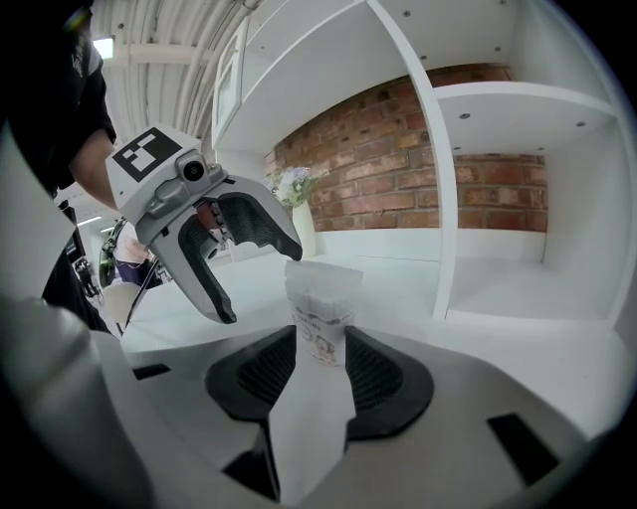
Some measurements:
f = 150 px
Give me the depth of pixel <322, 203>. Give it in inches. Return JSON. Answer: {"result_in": 24}
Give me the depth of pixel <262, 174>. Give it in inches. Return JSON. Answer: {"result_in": 27}
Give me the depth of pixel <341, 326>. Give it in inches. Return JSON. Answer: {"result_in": 4}
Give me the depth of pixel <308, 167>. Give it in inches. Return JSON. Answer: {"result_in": 24}
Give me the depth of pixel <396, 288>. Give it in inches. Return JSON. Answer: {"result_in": 9}
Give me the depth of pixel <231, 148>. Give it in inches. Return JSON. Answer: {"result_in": 21}
